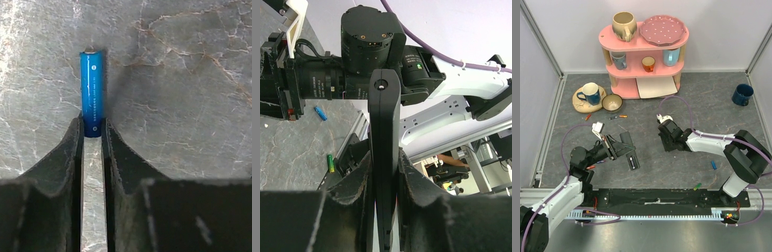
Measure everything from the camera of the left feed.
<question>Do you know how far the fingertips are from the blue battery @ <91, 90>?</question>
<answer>2.0 centimetres</answer>
